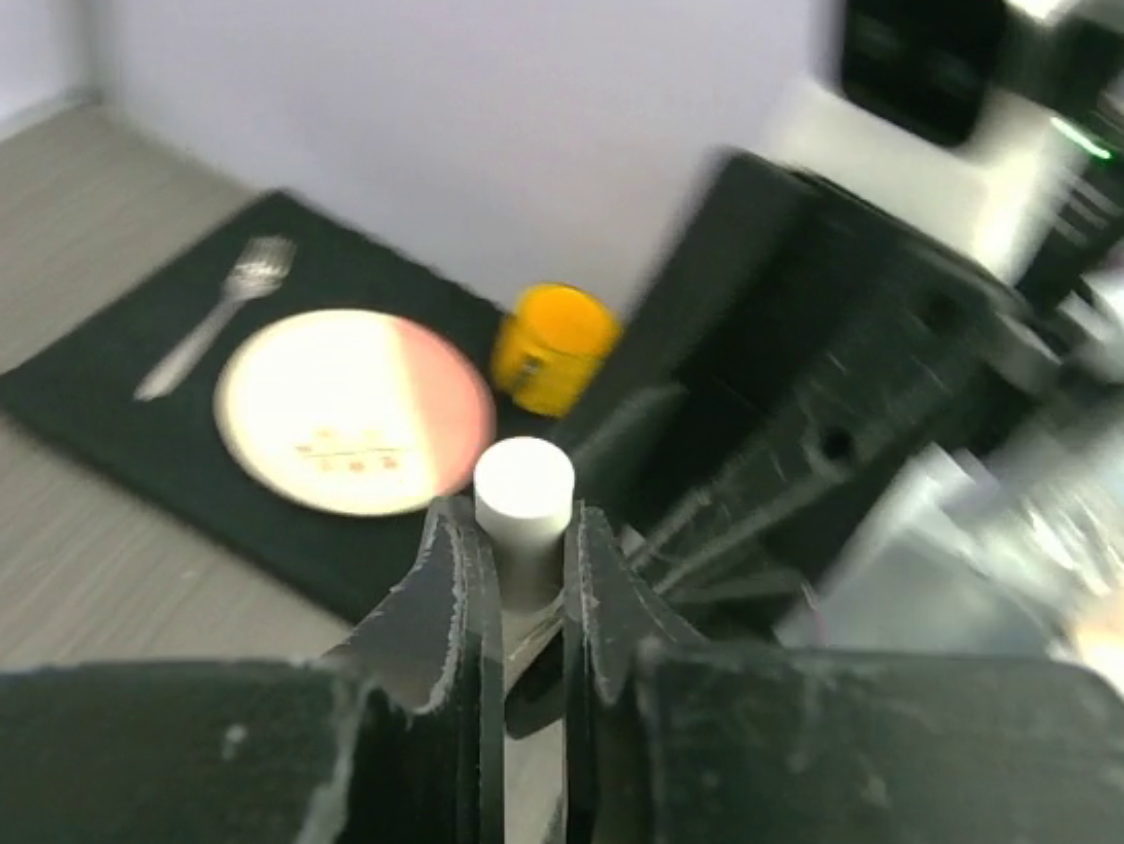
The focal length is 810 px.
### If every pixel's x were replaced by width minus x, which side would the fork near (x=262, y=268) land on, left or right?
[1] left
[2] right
2

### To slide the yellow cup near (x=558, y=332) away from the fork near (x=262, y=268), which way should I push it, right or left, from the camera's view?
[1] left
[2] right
2

